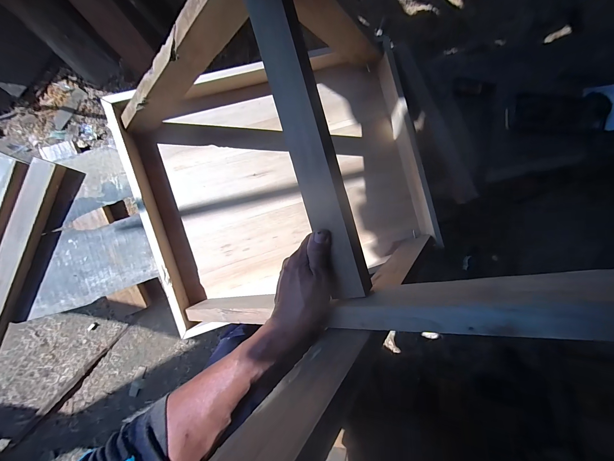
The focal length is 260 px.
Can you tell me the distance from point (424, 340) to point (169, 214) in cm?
119.2

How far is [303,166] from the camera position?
293 mm

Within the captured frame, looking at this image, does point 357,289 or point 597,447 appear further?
point 597,447

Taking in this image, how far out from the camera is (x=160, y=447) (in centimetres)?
23.1

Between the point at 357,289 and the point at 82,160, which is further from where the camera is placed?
the point at 82,160

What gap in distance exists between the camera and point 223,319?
0.452 metres

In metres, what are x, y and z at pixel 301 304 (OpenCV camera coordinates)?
(-0.006, 0.077, 0.269)

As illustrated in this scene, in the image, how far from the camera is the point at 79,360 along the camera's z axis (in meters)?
0.991

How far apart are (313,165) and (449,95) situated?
58.5 cm

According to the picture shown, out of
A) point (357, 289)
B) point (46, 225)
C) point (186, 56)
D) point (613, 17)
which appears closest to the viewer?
point (357, 289)

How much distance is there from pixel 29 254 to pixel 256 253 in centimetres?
47.8

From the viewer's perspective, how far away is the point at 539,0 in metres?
1.158

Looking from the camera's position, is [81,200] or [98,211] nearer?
[81,200]

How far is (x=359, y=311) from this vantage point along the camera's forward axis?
0.275 m

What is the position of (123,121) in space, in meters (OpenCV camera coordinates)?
(-0.374, -0.223, 0.529)

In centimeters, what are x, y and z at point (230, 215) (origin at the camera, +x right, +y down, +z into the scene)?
(-18.3, -3.5, 61.6)

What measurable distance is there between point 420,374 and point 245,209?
110.3 centimetres

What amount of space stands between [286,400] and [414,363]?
1.189 meters

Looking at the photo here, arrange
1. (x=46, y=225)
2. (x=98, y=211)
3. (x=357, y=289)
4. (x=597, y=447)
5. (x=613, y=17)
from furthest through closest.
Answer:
1. (x=597, y=447)
2. (x=613, y=17)
3. (x=98, y=211)
4. (x=46, y=225)
5. (x=357, y=289)

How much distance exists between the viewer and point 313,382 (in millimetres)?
222

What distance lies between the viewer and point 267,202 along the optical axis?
2.052 feet

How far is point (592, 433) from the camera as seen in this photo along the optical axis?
1205 millimetres

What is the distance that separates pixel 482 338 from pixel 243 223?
122.0cm
